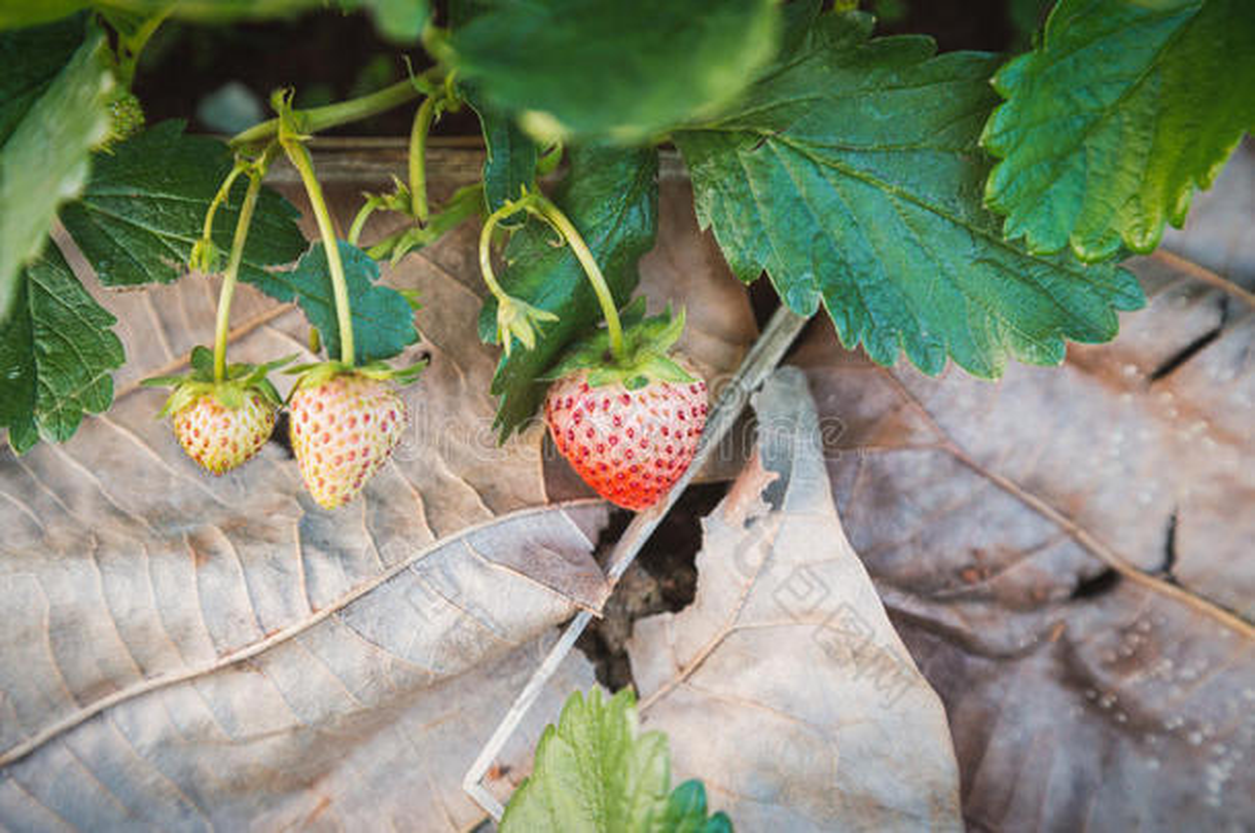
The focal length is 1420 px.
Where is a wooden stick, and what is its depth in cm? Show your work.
Location: (640, 533)
Opposite edges: (468, 792), (793, 315)
Size in pixels = √((793 − 468)² + (792 − 315)²) = 577 px
Actual size ≈ 12.2 cm
Depth = focal length × actual size ÷ size in pixels = 1420 × 12.2 ÷ 577 = 30.0 cm
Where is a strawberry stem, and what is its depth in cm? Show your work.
Location: (237, 256)
Opposite edges: (214, 379), (266, 149)
Size in pixels = √((266 − 214)² + (379 − 149)²) = 236 px
Actual size ≈ 4.2 cm
Depth = focal length × actual size ÷ size in pixels = 1420 × 4.2 ÷ 236 = 25.3 cm
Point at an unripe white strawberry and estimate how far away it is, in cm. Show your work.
Location: (344, 432)
Opposite edges: (317, 502), (367, 377)
Size in pixels = √((367 − 317)² + (502 − 377)²) = 135 px
Actual size ≈ 2.4 cm
Depth = focal length × actual size ÷ size in pixels = 1420 × 2.4 ÷ 135 = 25.2 cm
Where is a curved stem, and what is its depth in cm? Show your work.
Location: (328, 247)
Opposite edges: (299, 142), (352, 365)
Size in pixels = √((352 − 299)² + (365 − 142)²) = 229 px
Actual size ≈ 4.1 cm
Depth = focal length × actual size ÷ size in pixels = 1420 × 4.1 ÷ 229 = 25.4 cm
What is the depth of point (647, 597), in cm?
31.1
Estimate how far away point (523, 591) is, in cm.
29.1
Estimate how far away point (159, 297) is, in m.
0.295
